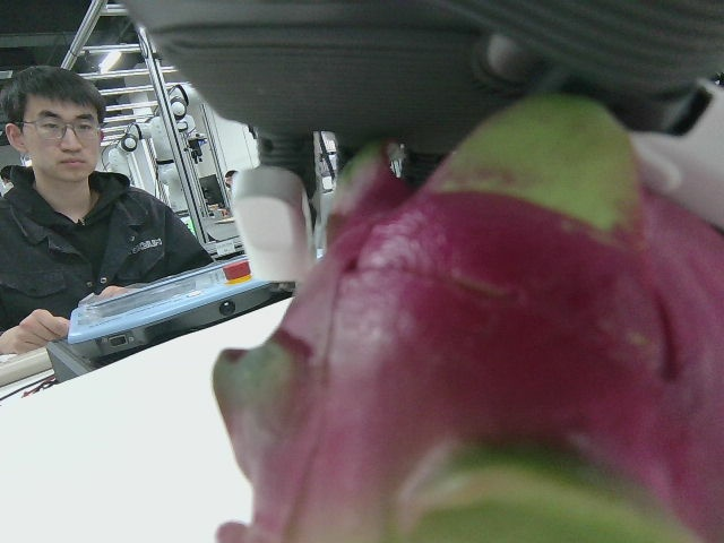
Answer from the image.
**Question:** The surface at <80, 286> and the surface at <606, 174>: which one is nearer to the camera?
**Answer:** the surface at <606, 174>

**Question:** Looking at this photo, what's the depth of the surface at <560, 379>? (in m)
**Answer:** 0.07 m

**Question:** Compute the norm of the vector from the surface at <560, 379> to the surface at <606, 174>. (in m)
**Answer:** 0.03 m

